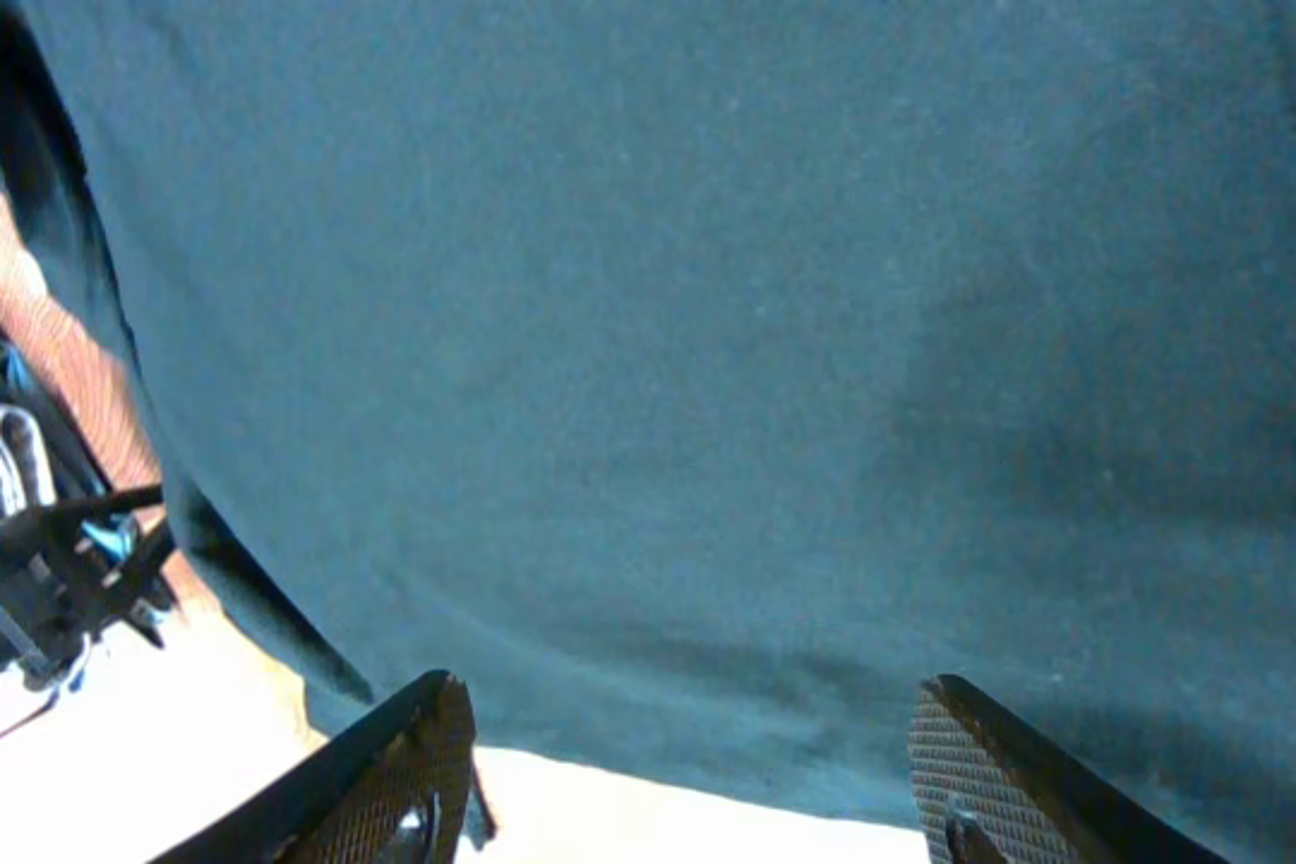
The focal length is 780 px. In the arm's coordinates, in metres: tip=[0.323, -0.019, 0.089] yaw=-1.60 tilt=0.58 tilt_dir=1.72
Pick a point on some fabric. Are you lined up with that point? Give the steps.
Fabric: at (721, 315)
Where the gripper would land: (944, 397)
Error right in the picture ≈ -0.057 m
Error up in the picture ≈ 0.005 m
Picture right, in the arm's axes = (cos(yaw), sin(yaw)) = (cos(-1.60), sin(-1.60)) = (-0.029, -1.000)
Picture up, in the arm's axes = (-sin(yaw), cos(yaw)) = (1.000, -0.029)
Move = error right × picture right + error up × picture up = -0.057 × (-0.029, -1.000) + 0.005 × (1.000, -0.029) = (0.007, 0.057) m
Goal = tip + move = (0.323, -0.019) + (0.007, 0.057) = (0.330, 0.038) m
Length of the move = √(0.007² + 0.057²) = 0.057 m
Lined up (within 0.02 m)? 0.057 ≥ 0.02, so no
